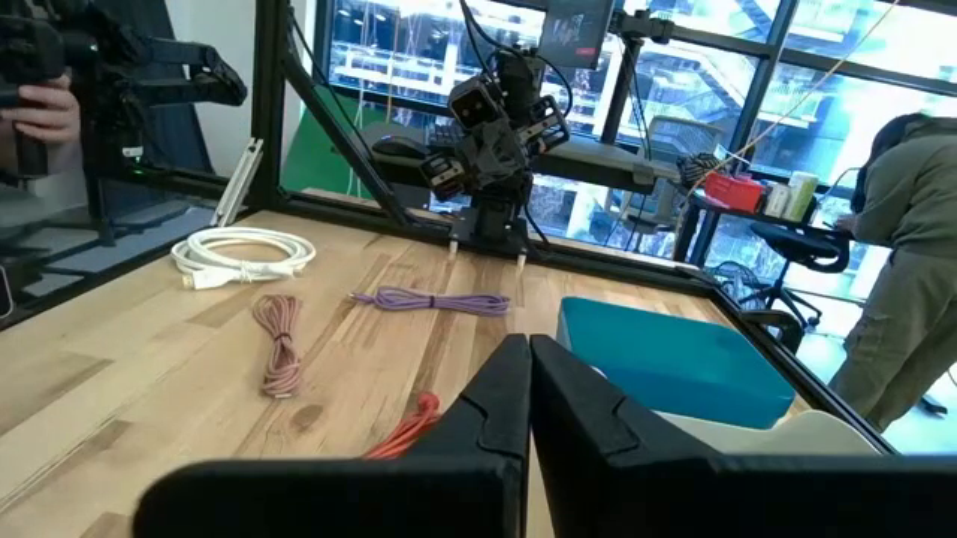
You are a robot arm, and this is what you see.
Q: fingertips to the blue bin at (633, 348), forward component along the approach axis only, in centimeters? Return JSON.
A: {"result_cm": 34.4}
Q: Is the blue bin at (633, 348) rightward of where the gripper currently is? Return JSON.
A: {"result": true}
